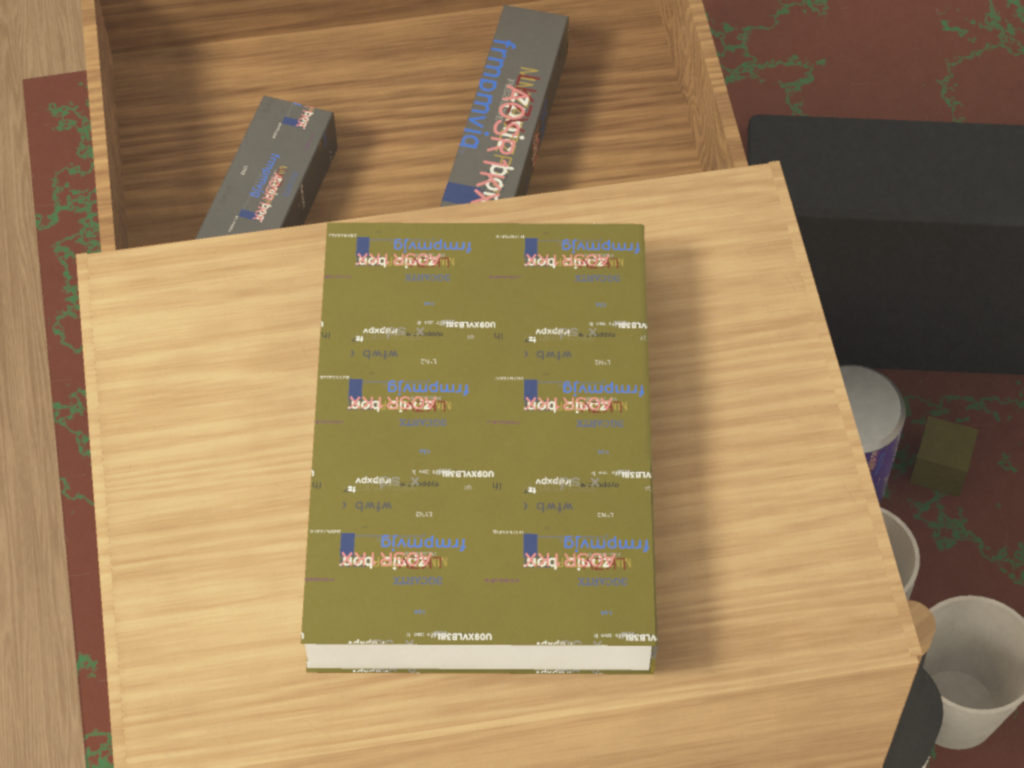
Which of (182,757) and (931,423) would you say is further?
(931,423)

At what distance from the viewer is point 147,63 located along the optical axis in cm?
143.2

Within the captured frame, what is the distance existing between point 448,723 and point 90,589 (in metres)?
0.620

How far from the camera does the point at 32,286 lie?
2842 millimetres

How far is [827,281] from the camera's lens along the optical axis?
1600 millimetres

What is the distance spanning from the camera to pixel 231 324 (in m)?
1.190

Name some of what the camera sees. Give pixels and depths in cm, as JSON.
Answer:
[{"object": "block", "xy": [944, 456], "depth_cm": 163.7}, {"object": "cup", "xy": [975, 667], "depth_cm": 157.0}]

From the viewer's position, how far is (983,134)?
1831 millimetres

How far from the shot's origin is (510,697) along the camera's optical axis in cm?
107.4

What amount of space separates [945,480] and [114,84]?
2.210 ft

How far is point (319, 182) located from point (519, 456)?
0.333m

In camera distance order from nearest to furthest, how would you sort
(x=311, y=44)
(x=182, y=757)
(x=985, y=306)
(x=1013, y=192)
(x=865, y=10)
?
1. (x=182, y=757)
2. (x=311, y=44)
3. (x=985, y=306)
4. (x=1013, y=192)
5. (x=865, y=10)

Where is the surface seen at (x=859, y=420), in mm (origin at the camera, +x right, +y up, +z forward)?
(246, -26, 1569)

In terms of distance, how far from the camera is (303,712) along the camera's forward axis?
3.510 ft

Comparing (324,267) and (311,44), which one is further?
(311,44)

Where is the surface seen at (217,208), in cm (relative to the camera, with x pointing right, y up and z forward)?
(-17.6, 10.5, 132.4)

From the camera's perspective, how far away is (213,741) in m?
1.062

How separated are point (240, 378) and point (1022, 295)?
2.205 feet
